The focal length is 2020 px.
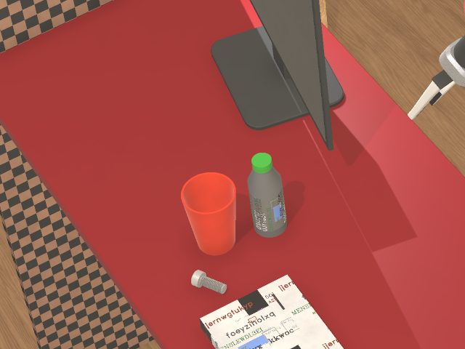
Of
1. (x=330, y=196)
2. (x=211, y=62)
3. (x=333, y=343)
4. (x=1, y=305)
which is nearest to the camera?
(x=333, y=343)

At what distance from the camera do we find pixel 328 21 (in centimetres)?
474.1

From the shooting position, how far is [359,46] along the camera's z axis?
467.6 centimetres

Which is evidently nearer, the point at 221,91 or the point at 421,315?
the point at 421,315

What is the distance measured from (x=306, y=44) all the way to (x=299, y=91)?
6.85 inches

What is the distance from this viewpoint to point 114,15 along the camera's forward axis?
3472mm

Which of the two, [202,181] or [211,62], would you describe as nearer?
[202,181]

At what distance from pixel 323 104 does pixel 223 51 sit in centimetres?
39.1

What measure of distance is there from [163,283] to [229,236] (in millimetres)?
123

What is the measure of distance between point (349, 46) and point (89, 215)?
5.327 ft

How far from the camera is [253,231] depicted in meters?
3.12

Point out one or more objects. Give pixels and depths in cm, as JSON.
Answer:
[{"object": "cup", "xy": [211, 211], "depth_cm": 310.7}, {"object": "monitor", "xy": [280, 67], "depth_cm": 331.6}]

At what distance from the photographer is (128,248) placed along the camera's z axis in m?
3.12

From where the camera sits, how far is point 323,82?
2.99m

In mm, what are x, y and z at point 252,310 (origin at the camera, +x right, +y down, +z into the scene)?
(30, 201, 2989)

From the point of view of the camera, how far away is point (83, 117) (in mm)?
3319

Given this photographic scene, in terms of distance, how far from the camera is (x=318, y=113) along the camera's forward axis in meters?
3.08

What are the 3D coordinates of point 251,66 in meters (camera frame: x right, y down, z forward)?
(0.032, -0.178, 3.342)
